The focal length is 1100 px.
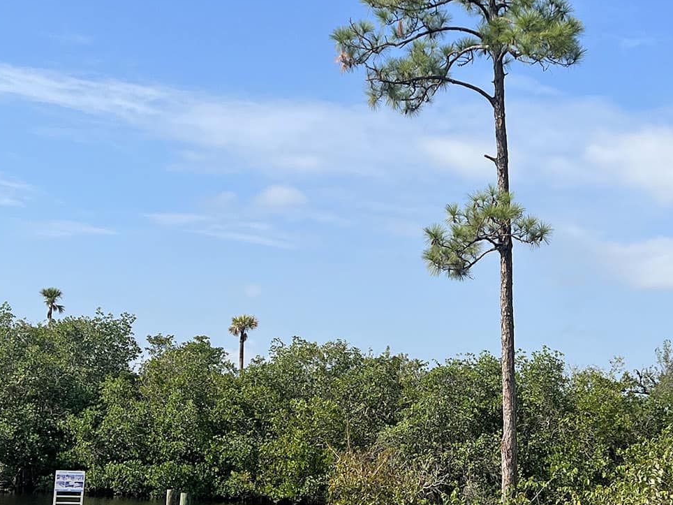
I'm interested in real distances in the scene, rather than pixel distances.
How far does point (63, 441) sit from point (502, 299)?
3638 cm

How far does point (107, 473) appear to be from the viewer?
49.6 m

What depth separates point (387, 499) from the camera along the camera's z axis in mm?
19540

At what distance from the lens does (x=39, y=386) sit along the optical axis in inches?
2103

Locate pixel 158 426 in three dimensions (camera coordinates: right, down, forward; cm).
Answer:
(-796, 789, 5005)

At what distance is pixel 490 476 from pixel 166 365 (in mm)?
28476

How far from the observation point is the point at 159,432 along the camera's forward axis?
49.9 m

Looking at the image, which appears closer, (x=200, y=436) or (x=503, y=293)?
(x=503, y=293)

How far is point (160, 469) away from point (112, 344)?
12767 mm

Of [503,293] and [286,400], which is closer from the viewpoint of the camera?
[503,293]

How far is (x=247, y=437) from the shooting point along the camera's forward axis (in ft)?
160

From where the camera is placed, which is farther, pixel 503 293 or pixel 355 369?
pixel 355 369

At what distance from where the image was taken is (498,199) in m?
20.8

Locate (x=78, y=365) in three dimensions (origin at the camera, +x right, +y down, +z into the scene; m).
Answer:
(-13.07, 5.81, 56.95)

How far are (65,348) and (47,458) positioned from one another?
22.4ft

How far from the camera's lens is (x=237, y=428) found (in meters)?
50.0

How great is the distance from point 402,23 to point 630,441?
1826 cm

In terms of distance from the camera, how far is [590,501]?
17.2 m

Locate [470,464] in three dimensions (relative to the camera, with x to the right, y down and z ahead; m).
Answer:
(3.88, 6.13, 31.23)

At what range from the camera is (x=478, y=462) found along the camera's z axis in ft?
104

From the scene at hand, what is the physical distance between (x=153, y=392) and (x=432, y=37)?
3366cm
